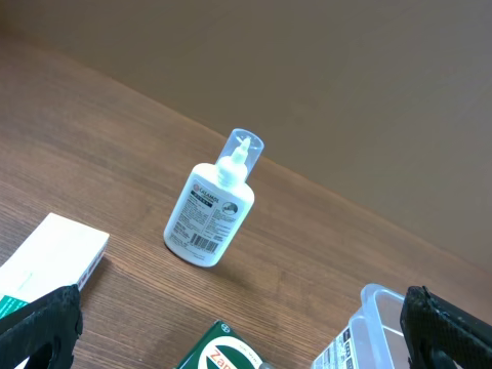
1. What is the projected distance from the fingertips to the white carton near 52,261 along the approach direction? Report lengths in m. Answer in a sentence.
The white carton near 52,261 lies ahead of the gripper tips, along the gripper axis, by 0.118 m.
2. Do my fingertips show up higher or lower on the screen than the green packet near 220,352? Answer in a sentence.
In the image, the fingertips appear higher than the green packet near 220,352.
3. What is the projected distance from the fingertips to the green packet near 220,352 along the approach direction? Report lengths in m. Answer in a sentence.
The green packet near 220,352 lies ahead of the gripper tips, along the gripper axis, by 0.091 m.
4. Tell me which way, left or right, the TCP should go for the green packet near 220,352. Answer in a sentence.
From the hand's current position, the green packet near 220,352 is to the left.
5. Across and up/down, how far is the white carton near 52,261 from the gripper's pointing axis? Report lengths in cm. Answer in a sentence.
To center the white carton near 52,261 on the tool axis, the gripper moves 13.7 cm to the left and 8.1 cm down.
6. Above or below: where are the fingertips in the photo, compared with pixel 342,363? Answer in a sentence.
The fingertips appear above pixel 342,363 in the photo.
